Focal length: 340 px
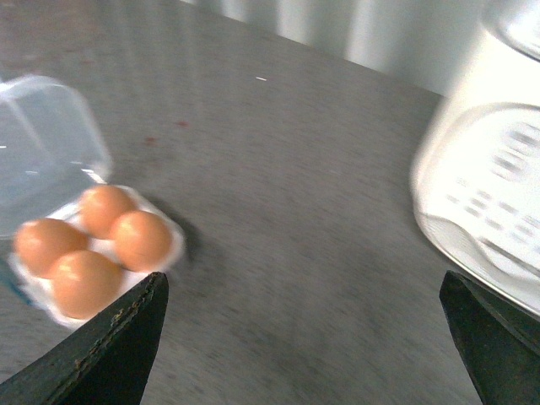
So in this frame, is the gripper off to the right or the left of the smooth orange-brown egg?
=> Right
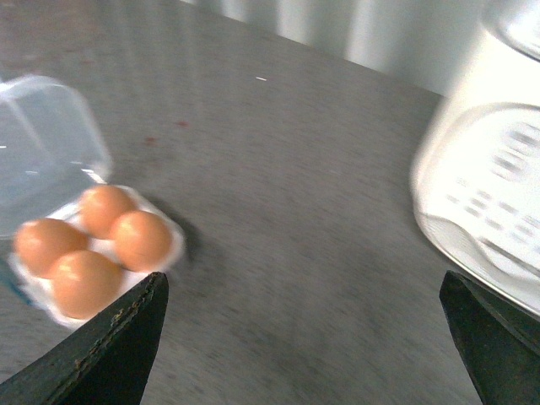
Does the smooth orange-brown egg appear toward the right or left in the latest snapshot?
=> Left
